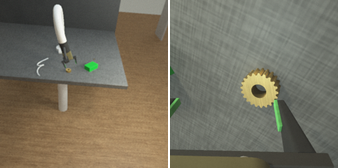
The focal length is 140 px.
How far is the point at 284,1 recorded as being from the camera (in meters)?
0.100

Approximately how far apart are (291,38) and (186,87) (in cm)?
13.7

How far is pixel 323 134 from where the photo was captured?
138 millimetres

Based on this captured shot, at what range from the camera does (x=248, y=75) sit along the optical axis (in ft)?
0.393

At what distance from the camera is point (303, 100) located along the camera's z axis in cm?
12.9

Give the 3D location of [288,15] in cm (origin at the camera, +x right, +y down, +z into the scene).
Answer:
(2.6, -5.1, 10.3)

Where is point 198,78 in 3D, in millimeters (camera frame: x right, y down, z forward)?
(-65, -6, 159)

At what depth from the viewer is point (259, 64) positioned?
0.128 m

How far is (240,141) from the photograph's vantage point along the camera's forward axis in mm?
184

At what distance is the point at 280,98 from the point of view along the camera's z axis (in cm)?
13.6

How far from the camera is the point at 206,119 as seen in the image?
18.7cm

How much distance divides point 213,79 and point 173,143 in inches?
6.96

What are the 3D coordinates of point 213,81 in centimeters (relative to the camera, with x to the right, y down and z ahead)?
(-4.6, -0.3, 15.4)

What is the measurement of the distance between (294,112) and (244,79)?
61mm

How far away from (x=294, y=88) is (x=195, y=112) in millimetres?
138

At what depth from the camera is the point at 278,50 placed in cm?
11.6

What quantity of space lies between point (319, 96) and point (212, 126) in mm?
143

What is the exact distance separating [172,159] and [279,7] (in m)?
0.111
